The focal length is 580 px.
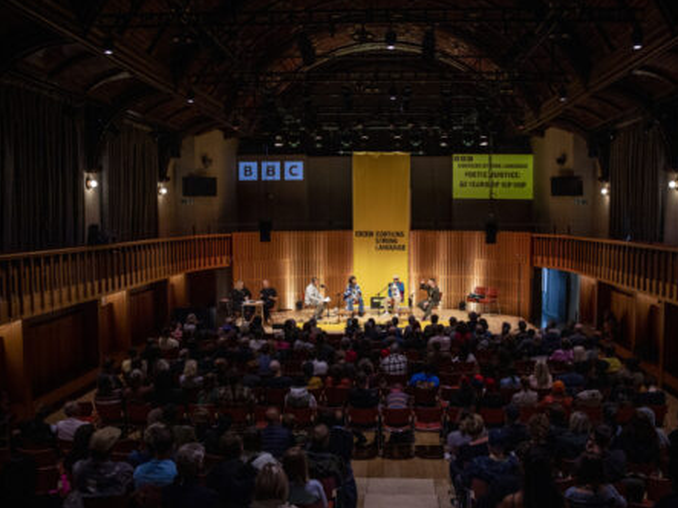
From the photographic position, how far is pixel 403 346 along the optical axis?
37.2 ft

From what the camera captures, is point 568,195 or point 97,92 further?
point 568,195

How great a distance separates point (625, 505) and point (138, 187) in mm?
15088

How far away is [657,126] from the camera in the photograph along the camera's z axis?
1290 cm

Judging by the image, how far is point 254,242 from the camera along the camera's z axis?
20.3m

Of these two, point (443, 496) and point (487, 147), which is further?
point (487, 147)

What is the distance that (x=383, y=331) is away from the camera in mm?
12676

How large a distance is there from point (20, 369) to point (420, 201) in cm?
1556

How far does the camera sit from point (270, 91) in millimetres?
16064

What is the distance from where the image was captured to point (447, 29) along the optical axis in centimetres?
1742

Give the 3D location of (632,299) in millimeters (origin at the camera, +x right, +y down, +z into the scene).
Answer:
(7496, 1153, 14438)

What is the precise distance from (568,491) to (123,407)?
6717mm

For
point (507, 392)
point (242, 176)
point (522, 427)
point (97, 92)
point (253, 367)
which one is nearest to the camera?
point (522, 427)

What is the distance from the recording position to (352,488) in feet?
18.7

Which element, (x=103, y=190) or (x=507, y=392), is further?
(x=103, y=190)

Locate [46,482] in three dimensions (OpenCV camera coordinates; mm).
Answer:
(-2764, 2171, 5687)

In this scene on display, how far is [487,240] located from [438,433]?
9.89 m

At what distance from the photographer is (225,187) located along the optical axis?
71.1 ft

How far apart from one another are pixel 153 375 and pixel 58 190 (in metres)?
5.57

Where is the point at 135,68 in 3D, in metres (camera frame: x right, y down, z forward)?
(-3.99, -3.66, 11.71)

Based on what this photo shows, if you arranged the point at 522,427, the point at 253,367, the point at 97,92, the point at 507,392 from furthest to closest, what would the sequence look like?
the point at 97,92 → the point at 253,367 → the point at 507,392 → the point at 522,427

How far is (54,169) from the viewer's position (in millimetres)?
12524

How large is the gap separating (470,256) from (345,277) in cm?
458
